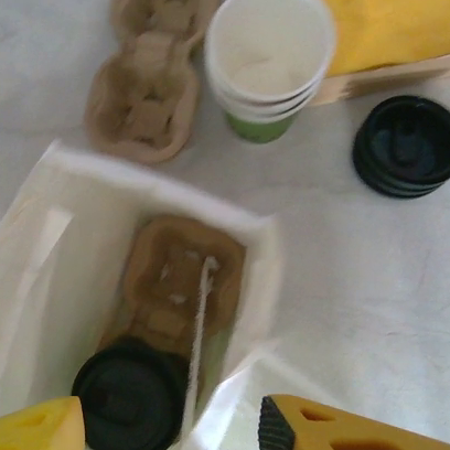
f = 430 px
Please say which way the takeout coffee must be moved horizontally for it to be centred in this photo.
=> right
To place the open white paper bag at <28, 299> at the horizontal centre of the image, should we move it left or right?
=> right
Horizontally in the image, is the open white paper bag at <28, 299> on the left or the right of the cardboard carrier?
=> left
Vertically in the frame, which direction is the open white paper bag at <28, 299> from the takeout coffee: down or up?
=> up
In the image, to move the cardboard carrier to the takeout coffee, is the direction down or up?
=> down
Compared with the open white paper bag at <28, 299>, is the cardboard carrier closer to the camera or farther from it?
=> farther
